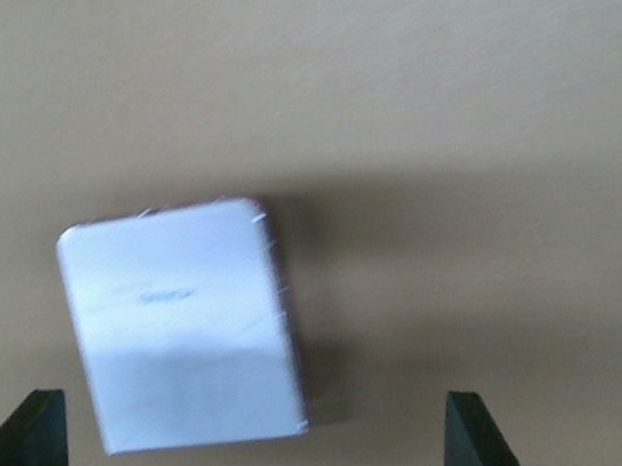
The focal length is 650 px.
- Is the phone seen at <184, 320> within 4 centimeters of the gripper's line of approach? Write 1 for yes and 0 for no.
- 1
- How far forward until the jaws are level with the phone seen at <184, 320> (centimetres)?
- 6 centimeters
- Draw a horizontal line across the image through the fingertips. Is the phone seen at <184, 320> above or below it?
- above
